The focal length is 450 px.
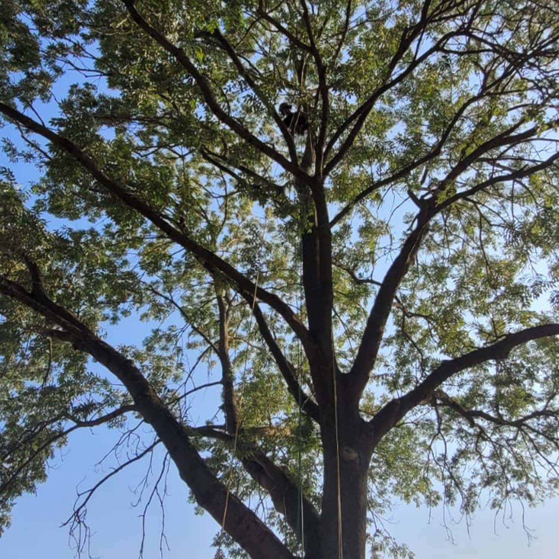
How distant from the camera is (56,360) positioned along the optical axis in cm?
452

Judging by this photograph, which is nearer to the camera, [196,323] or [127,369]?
[127,369]

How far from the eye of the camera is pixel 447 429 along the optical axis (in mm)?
4949

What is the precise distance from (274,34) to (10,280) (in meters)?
3.49

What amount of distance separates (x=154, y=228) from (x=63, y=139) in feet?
6.19

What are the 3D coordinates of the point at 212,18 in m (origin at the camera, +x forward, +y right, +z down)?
(2.93, -0.44, -1.70)

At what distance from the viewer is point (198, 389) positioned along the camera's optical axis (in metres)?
4.02

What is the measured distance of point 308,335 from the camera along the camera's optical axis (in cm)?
345

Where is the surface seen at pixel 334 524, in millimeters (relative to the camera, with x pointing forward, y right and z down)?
(2865, 350, 1562)

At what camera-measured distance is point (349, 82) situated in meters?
3.35

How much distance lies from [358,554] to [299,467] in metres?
1.03

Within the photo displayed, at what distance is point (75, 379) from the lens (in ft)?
13.8

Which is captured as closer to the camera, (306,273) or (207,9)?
(207,9)

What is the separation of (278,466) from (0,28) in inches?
143

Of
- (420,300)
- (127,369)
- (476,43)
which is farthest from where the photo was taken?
(420,300)

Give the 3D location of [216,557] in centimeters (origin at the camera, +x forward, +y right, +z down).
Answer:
(315, -44, 195)

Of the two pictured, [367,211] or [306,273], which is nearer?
[306,273]

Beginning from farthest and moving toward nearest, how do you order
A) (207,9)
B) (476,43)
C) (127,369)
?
1. (476,43)
2. (127,369)
3. (207,9)

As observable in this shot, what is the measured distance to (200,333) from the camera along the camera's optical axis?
4.74 metres

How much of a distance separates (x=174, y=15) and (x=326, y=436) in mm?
3001

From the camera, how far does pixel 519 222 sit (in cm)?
403

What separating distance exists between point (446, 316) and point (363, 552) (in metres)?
2.28

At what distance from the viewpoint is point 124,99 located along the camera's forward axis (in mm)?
3107
